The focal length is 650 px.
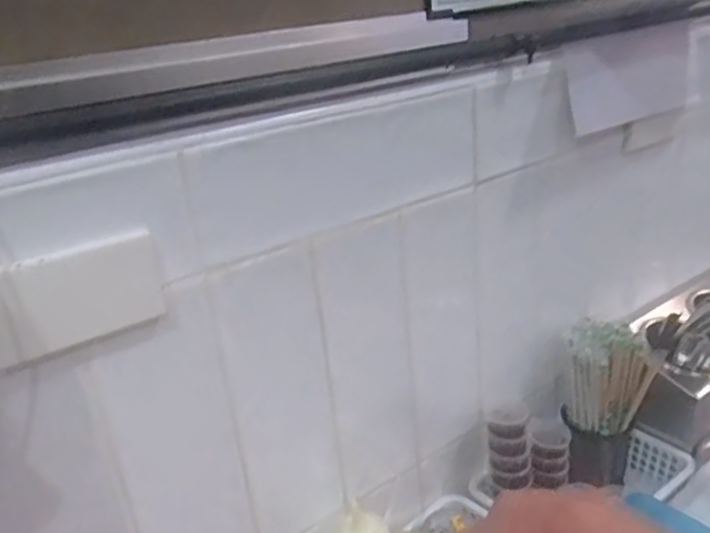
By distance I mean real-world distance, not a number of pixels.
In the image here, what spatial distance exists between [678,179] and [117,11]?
3.381 ft

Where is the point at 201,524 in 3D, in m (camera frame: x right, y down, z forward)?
(-0.140, 0.236, 0.595)

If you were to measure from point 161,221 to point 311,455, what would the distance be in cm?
29.5

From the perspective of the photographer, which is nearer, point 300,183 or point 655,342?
point 300,183

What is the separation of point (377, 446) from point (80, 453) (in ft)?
1.043

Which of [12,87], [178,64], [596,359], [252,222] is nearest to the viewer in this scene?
[12,87]

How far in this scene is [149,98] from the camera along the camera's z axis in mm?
466

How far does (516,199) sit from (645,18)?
273 mm

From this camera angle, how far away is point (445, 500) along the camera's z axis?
30.83 inches

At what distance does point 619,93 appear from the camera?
30.69 inches

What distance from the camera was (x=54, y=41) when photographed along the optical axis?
457 millimetres

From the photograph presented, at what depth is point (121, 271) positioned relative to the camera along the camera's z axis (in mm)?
483

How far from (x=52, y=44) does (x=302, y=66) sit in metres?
0.185

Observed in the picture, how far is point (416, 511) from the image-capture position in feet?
2.513

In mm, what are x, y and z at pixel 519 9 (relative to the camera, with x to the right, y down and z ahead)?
(166, -259, 657)

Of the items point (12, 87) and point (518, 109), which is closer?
point (12, 87)

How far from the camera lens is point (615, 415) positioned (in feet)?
2.646

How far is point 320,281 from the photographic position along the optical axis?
0.609 metres

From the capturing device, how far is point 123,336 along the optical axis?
0.501 meters

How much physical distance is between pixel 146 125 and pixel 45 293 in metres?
0.137

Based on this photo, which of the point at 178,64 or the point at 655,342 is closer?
the point at 178,64

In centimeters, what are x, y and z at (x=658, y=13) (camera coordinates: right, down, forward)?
(36.7, -30.6, 78.9)

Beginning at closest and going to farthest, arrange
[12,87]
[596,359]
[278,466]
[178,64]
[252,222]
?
1. [12,87]
2. [178,64]
3. [252,222]
4. [278,466]
5. [596,359]
